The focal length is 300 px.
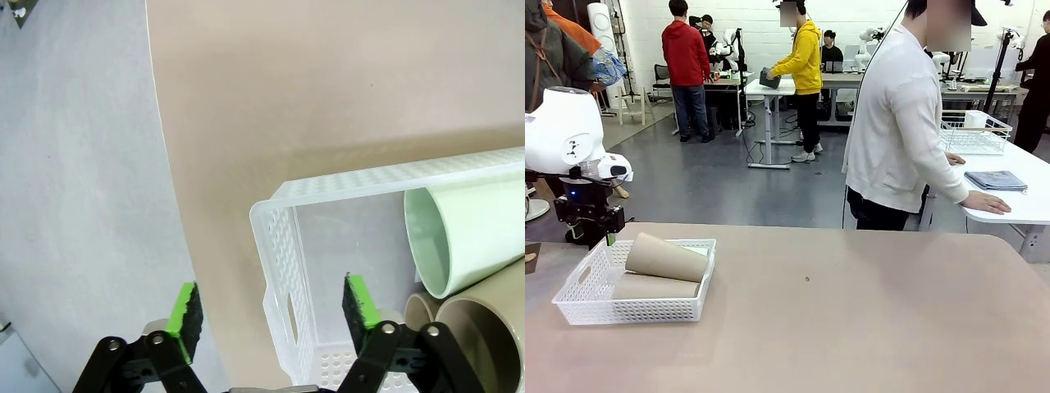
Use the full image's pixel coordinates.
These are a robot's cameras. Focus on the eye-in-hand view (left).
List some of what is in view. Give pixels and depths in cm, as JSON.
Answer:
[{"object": "pale mint cup", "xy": [469, 236], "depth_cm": 13.9}]

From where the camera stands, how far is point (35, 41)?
1074 mm

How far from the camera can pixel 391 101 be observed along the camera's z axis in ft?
0.66

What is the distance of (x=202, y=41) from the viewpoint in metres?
0.21

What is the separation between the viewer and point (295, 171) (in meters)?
0.23

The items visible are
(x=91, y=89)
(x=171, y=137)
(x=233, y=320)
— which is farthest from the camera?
(x=91, y=89)

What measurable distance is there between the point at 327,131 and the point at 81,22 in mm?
1427

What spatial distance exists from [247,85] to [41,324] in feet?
8.83

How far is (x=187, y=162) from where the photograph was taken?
9.69 inches

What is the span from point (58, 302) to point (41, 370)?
153.4 centimetres

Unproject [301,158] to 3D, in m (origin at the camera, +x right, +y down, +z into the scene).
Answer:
(0.031, -0.033, 0.229)

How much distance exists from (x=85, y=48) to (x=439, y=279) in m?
1.48

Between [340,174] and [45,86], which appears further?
[45,86]

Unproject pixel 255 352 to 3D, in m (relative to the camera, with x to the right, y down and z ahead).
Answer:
(-0.007, 0.174, 0.310)

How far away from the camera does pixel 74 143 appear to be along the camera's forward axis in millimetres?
1224

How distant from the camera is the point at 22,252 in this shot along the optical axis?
5.183 ft

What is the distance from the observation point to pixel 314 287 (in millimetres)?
267

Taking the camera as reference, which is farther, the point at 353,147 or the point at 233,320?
the point at 233,320
